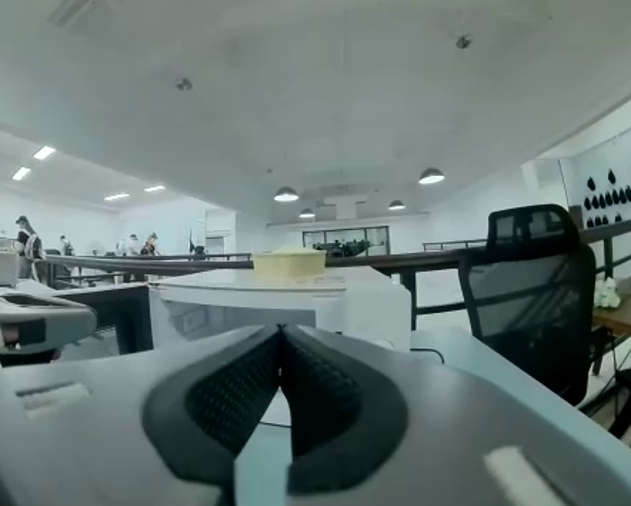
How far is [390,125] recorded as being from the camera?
137.16 inches

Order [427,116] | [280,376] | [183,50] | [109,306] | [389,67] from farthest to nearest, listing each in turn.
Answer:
[427,116]
[389,67]
[183,50]
[109,306]
[280,376]

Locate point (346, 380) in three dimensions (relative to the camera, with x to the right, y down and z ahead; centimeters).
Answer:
(1.1, 4.5, 7.2)

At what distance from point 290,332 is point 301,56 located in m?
3.186

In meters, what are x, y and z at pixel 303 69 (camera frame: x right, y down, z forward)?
(-0.090, -2.436, 2.281)

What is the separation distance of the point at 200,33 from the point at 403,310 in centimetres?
307.9

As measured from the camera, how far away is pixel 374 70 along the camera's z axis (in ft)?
7.736

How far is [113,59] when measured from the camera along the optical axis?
1.227 meters

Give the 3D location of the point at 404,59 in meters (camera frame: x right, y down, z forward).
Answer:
(1.300, -2.504, 2.153)

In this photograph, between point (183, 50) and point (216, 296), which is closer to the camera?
point (216, 296)

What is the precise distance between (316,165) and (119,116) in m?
3.963

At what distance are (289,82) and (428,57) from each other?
1991mm

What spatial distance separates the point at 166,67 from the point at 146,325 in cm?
322.4

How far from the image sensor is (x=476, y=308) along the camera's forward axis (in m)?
0.671

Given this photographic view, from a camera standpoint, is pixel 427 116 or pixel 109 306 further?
pixel 427 116

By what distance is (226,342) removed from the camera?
8.5cm

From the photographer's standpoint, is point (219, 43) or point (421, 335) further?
point (219, 43)

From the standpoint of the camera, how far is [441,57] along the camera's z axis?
80.65 inches

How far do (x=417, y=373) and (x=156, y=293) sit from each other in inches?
16.58

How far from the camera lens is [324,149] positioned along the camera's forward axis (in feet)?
13.694

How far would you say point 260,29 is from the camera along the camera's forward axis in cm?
161.2

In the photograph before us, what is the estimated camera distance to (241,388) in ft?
0.262

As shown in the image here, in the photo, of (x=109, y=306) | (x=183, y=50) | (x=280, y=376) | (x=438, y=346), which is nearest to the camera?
(x=280, y=376)
